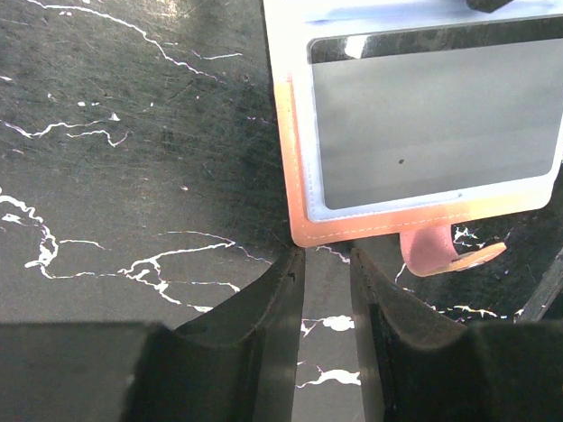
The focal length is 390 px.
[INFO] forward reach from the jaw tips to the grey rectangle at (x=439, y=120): 2 centimeters.
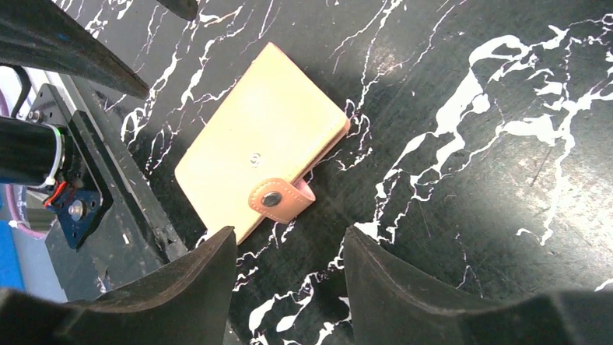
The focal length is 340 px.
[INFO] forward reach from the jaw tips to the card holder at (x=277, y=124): 7 centimeters.
